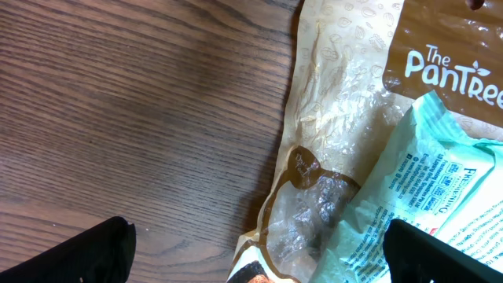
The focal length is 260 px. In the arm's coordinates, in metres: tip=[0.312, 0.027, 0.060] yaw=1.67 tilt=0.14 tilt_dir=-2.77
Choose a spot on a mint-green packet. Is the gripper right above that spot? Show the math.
Mint-green packet: at (438, 166)
Spot straight below the gripper: (255, 161)
Gap right in the image ≈ 0.067 m
Gap up in the image ≈ 0.026 m
Image right, in the arm's axes = (cos(yaw), sin(yaw)) = (cos(1.67), sin(1.67)) = (-0.099, 0.995)
Image up, in the arm's axes = (-sin(yaw), cos(yaw)) = (-0.995, -0.099)
Move = gap right × image right + gap up × image up = 0.067 × (-0.099, 0.995) + 0.026 × (-0.995, -0.099) = (-0.033, 0.064) m
Goal = tip + move = (0.312, 0.027) + (-0.033, 0.064) = (0.279, 0.091) m
Length of the move = √((-0.033)² + 0.064²) = 0.072 m
Lined up (within 0.02 m)? 0.072 ≥ 0.02, so no
